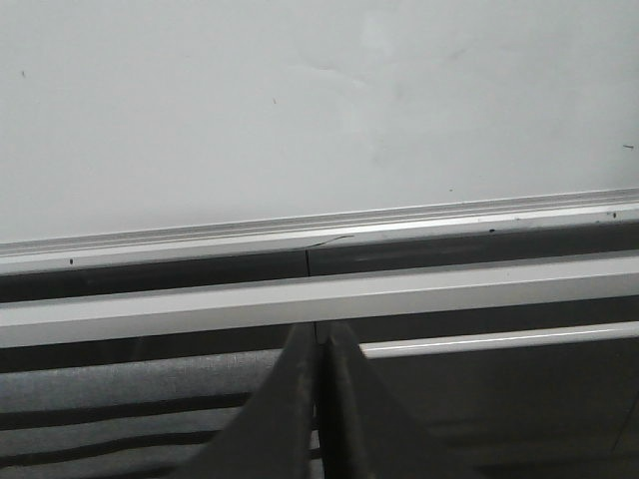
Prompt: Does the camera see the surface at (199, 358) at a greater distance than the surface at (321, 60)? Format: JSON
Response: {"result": true}

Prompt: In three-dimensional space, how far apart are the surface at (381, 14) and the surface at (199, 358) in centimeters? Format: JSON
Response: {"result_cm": 22.6}

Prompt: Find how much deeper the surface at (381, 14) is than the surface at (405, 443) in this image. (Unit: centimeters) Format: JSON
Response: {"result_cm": 13.1}

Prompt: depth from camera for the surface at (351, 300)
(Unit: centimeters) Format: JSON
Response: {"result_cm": 28.4}

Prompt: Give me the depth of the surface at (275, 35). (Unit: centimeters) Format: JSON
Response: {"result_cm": 20.3}

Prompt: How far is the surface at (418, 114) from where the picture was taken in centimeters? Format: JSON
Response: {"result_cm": 22.5}

